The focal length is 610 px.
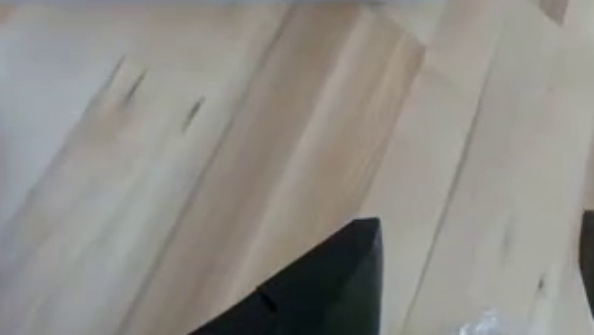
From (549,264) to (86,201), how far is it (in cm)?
25.8

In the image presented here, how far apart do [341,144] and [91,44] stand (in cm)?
12.5

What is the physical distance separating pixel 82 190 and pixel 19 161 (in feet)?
0.083

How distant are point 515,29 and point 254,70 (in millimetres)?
188

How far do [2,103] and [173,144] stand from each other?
67mm

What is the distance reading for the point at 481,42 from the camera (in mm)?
377

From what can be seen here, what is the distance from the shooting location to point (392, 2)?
0.357m

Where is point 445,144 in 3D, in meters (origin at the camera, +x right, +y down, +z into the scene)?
(0.087, -0.013, 0.349)

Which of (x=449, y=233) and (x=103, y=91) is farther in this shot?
(x=449, y=233)

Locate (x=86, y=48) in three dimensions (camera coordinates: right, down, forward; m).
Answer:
(-0.090, -0.053, 0.290)

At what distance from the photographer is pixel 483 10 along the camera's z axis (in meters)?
0.383

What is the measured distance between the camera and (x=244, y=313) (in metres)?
0.076

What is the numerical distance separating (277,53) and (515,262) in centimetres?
18.2

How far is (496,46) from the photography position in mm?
380

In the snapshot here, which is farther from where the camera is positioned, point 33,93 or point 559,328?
point 559,328

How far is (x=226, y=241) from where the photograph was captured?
0.962 feet

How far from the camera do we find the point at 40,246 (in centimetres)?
26.8

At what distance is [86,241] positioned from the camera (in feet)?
0.899

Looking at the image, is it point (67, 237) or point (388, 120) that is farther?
point (388, 120)

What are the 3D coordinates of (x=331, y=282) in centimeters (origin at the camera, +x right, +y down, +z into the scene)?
(0.5, 1.5, 8.1)

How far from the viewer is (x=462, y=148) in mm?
353
